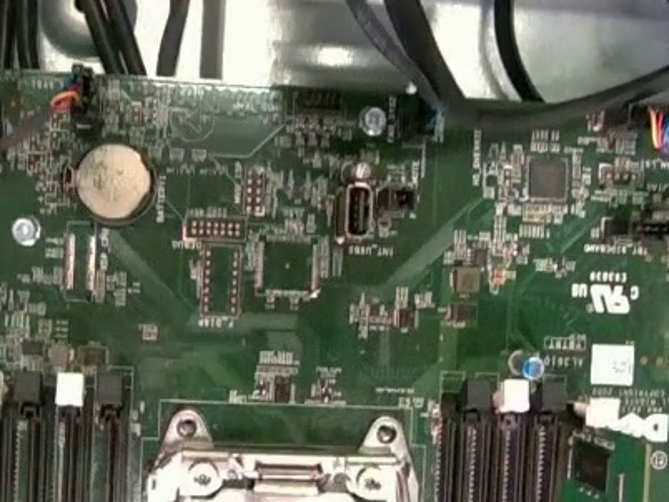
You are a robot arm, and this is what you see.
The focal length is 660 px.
Measured across, the coin battery at [115, 180] comes to two centimetres.
The z-distance from the camera to the silvery cover at [280, 477] is eighteen centimetres.
